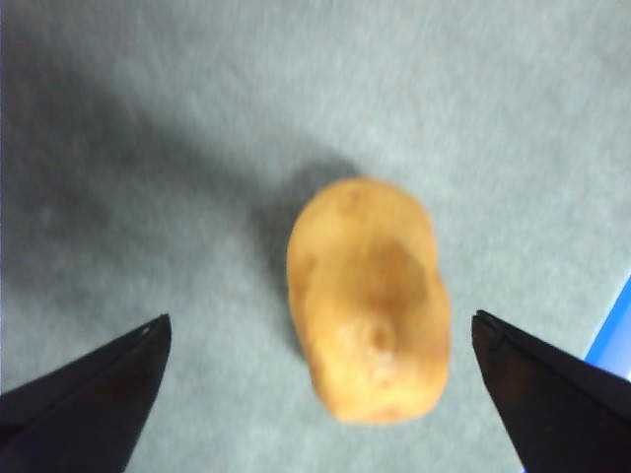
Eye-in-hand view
Input: How much more forward travel do the fingers need to be level with the potato seen at (370,301)? Give it in m. Digits only.
Output: 0.016
Input: Which way, and how far, should the hand shift sideways to be centered on the potato seen at (370,301)? Give it in m.
Output: 0.016 to the right
